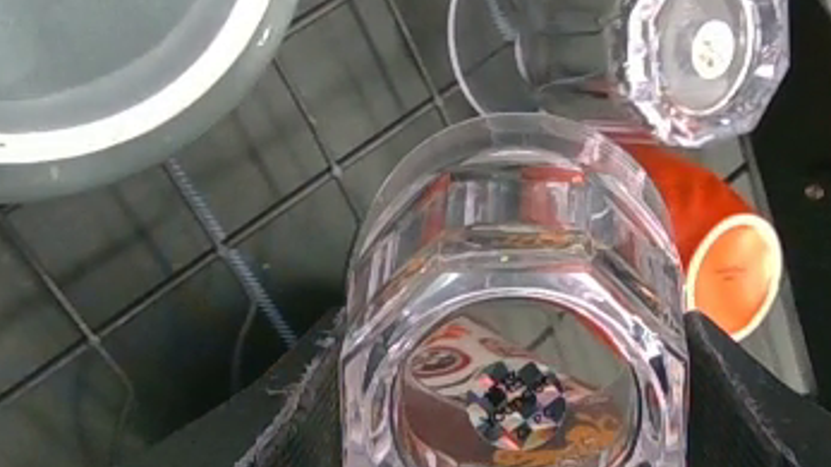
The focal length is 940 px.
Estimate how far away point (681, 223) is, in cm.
25.6
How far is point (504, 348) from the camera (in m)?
0.13
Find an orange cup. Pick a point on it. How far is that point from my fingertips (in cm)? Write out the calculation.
Where the fingertips would meet: pixel (517, 331), depth ~ 14.9 cm
Orange cup: pixel (731, 247), depth ~ 26.2 cm
Forward = object depth - fingertip depth = 26.2 - 14.9 = 11.3 cm
Right of the fingertips ~ 5.7 cm
Down from the fingertips ~ -0.9 cm
Distance = sqrt(forward**2 + right**2 + down**2) = sqrt(11.3**2 + 5.7**2 + (-0.9)**2) = 12.7 cm
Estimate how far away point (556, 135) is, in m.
0.16
